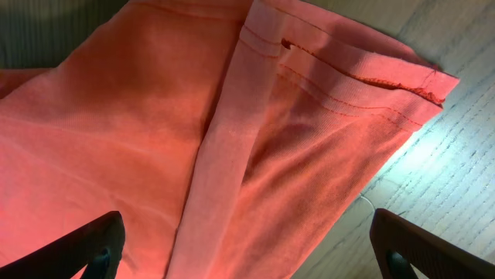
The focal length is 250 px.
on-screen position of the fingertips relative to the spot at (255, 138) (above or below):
Below.
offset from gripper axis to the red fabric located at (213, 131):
Left 20 mm / up 11 mm.
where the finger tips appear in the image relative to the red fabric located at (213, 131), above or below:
Below.
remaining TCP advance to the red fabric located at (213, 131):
70 mm.
